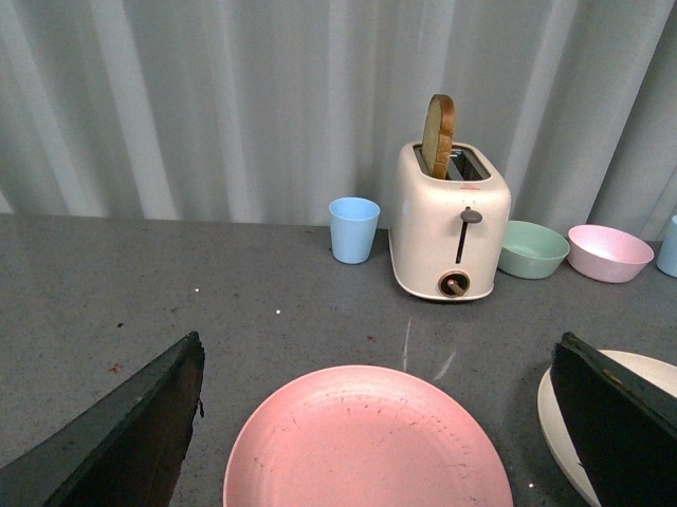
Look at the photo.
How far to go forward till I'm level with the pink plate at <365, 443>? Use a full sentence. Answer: Depth-wise, along the approach, the pink plate at <365, 443> lies in front of the fingers by 6.9 in.
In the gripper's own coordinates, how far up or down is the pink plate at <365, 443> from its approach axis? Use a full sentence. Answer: The up/down move of the end effector in its own frame that lines it up with the pink plate at <365, 443> is 10.8 in down.
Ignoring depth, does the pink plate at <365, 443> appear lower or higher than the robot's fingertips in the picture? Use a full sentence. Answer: In the picture, the pink plate at <365, 443> appears lower than the robot's fingertips.
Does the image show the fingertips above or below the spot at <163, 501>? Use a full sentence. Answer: In the image, the fingertips are above the spot at <163, 501>.
